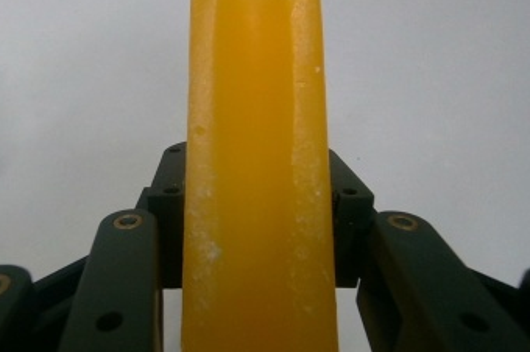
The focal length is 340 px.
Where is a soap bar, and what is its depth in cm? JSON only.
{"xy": [259, 306], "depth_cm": 6.9}
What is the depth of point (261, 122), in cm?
7.6
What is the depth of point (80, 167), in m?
0.191
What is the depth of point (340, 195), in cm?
8.0
